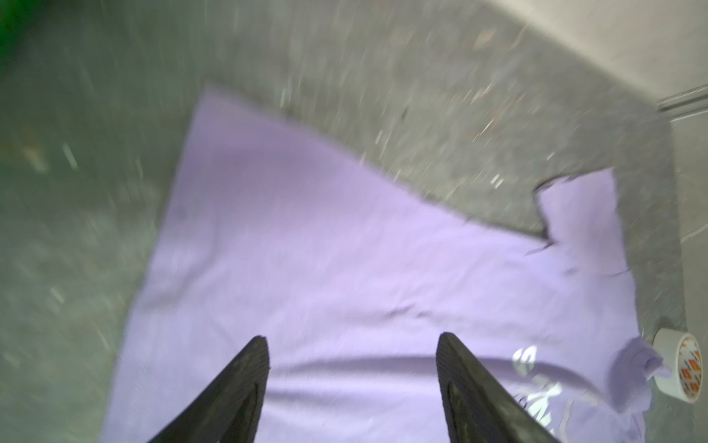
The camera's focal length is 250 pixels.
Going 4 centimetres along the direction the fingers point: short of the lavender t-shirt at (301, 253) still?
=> yes
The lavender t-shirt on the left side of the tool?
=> yes
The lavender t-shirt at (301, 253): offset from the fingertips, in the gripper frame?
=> 3.9 centimetres left, 2.4 centimetres down and 9.7 centimetres forward
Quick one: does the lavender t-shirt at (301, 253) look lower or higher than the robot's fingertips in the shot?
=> higher
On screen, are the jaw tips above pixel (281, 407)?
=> yes
